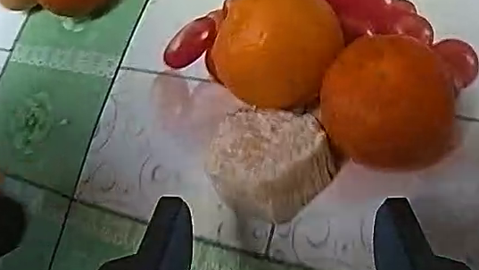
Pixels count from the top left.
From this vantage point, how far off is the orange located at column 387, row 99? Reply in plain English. 121 millimetres or so.
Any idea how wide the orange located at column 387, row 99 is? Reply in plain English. Around 33 millimetres across.
